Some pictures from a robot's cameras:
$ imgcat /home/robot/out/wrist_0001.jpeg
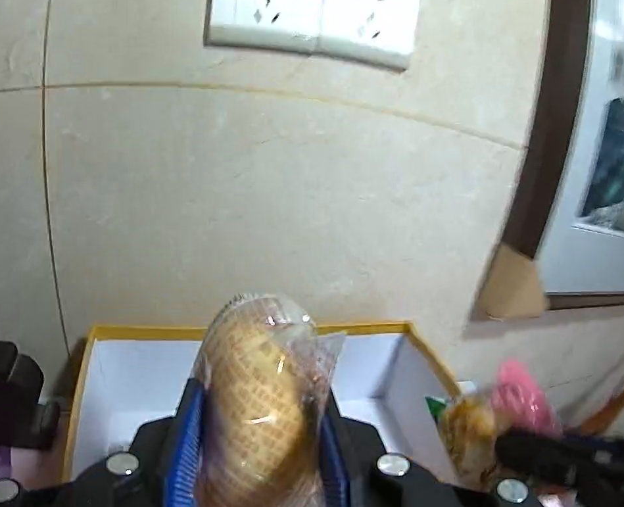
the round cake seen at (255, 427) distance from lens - 4.1 inches.
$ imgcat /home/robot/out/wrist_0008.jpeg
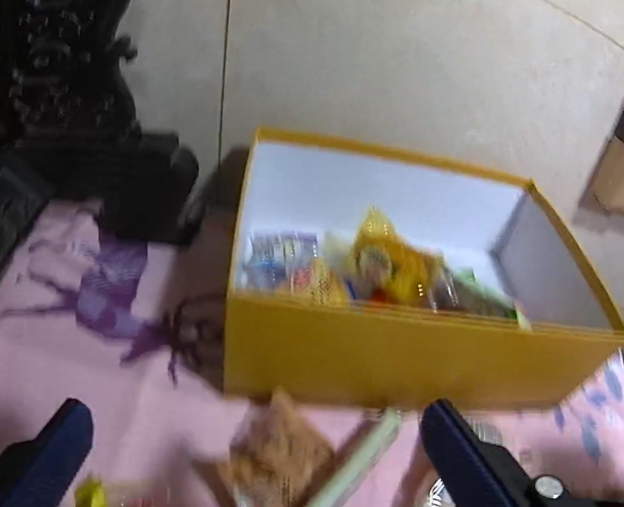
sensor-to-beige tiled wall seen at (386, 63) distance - 14.6 inches.
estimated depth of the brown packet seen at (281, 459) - 9.1 inches.
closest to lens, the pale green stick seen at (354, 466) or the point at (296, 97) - The pale green stick seen at (354, 466).
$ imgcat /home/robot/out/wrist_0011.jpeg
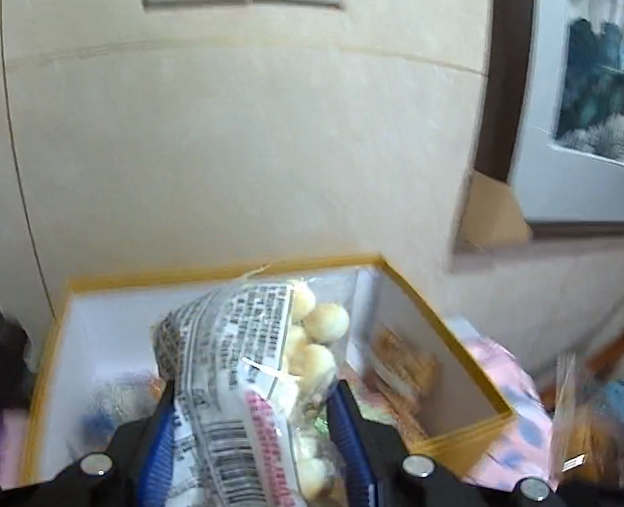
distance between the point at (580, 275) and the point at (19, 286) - 34.2 inches.
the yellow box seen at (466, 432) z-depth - 9.1 inches.
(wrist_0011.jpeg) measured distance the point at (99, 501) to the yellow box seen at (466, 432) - 9.2 inches.
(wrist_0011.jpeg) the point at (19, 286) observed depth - 13.4 inches.
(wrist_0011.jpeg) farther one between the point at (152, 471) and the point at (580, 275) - The point at (580, 275).
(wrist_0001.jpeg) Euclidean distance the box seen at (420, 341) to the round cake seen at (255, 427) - 12.5 inches.
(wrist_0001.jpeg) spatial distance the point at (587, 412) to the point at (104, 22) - 48.2 inches.
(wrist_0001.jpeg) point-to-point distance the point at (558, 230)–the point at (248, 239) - 14.1 inches.
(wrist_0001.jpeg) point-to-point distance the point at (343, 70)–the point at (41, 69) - 9.6 inches.
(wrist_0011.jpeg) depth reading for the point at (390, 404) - 14.3 inches.
